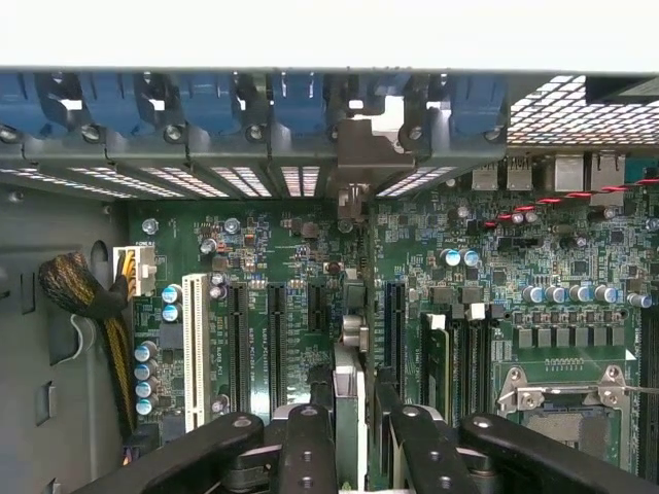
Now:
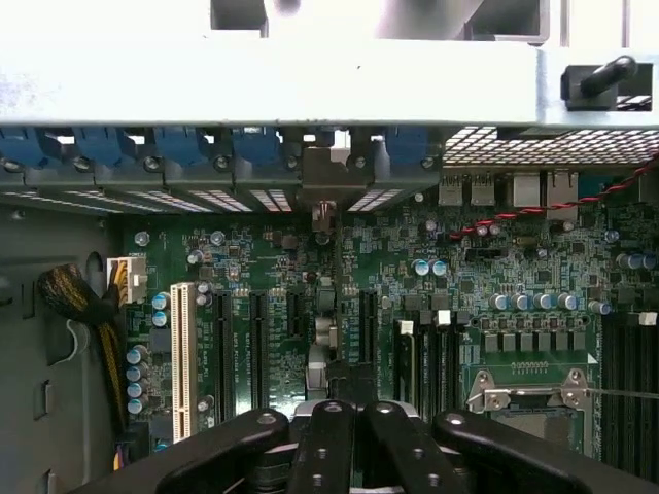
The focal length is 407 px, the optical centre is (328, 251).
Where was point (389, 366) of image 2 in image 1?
[416, 363]
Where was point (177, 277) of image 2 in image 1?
[188, 268]
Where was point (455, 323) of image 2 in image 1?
[490, 317]
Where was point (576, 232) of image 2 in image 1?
[615, 219]
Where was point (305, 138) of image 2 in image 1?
[351, 105]
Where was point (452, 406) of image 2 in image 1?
[483, 405]
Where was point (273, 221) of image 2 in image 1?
[292, 208]
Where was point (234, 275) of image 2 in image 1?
[250, 265]
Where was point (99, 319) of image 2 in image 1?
[105, 313]
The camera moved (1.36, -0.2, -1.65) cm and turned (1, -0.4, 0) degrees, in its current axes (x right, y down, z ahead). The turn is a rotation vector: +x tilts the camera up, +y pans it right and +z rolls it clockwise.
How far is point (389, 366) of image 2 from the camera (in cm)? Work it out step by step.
In image 1: (416, 363)
Lens distortion: small
Corrected for the turn = (416, 363) rotated by (-1, 0.4, 0) degrees = (419, 371)
Shift in x = 419 - 389 = 30 px
Pixels from centre = 419 - 328 = 91 px
Depth = (focal length · move right - pixels from centre · move ahead) / shift = (407 · 1.36 - 91 · (-1.65)) / 30 = (553.52 - (-150.15)) / 30 = 703.67 / 30 = 23.5 cm
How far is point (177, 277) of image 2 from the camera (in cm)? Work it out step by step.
In image 1: (188, 268)
Lens distortion: small
Corrected for the turn = (188, 268) rotated by (-1, 0.4, 0) degrees = (191, 275)
Shift in x = 191 - 177 = 14 px
Pixels from centre = 191 - 328 = -137 px
Depth = (focal length · move right - pixels from centre · move ahead) / shift = (407 · 1.36 - (-137) · (-1.65)) / 14 = (553.52 - 226.05) / 14 = 327.47 / 14 = 23.4 cm
